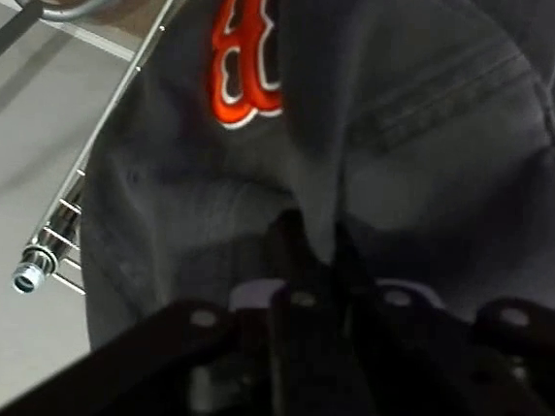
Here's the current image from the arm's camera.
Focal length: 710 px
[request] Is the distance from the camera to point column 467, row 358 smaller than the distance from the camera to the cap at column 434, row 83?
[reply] yes
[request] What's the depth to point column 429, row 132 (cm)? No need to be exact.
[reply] about 15 centimeters
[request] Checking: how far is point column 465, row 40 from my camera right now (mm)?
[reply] about 149 millimeters
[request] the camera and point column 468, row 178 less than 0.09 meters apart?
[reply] no
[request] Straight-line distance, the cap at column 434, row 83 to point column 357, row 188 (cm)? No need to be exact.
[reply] about 3 centimeters
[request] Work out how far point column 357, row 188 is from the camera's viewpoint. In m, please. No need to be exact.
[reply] about 0.16 meters
